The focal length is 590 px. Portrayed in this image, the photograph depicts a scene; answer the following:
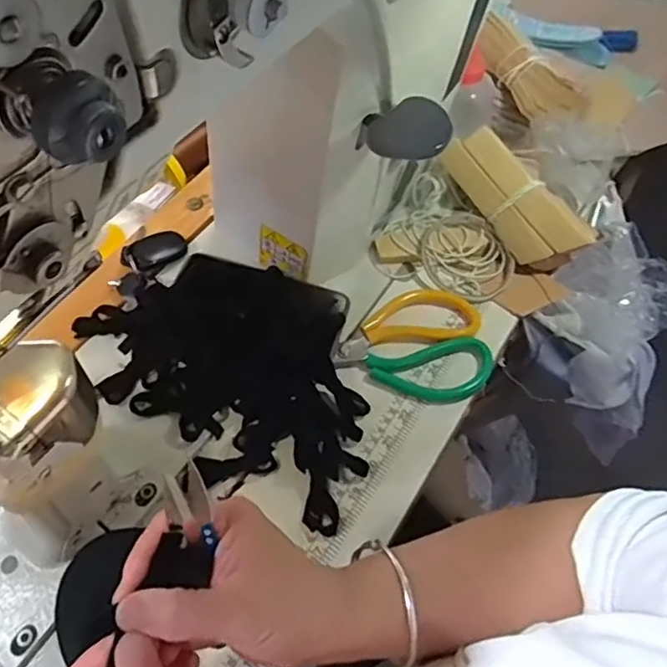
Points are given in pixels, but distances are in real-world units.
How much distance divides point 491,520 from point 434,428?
11.2 centimetres

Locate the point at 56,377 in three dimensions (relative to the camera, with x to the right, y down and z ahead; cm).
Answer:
(-14.3, 2.3, 29.9)

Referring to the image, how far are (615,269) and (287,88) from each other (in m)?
0.40

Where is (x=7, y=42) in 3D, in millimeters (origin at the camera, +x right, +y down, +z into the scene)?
(-69, -62, 116)

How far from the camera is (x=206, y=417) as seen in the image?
18.72 inches

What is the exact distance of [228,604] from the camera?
28.8 centimetres

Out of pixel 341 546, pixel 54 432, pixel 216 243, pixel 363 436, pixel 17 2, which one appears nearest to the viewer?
pixel 17 2

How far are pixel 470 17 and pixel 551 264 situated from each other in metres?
0.23

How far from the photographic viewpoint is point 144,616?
10.97 inches

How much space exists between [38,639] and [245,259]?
0.33 metres

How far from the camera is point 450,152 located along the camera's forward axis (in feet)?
1.83

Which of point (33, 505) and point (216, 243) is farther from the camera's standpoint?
point (216, 243)

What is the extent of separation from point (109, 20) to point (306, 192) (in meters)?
0.29

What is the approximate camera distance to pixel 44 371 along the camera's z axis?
30.0cm

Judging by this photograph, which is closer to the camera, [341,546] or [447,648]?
[447,648]

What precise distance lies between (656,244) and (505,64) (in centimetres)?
134.7

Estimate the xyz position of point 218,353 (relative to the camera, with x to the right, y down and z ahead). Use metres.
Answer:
(-0.095, 0.016, 0.482)

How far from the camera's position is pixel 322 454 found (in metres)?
0.46

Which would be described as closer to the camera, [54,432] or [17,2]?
[17,2]

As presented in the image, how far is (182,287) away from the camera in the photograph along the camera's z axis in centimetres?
47.3

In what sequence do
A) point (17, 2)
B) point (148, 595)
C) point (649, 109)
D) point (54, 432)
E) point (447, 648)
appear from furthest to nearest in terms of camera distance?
1. point (649, 109)
2. point (447, 648)
3. point (54, 432)
4. point (148, 595)
5. point (17, 2)

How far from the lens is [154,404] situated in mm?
471

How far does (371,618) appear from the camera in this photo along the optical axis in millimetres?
317
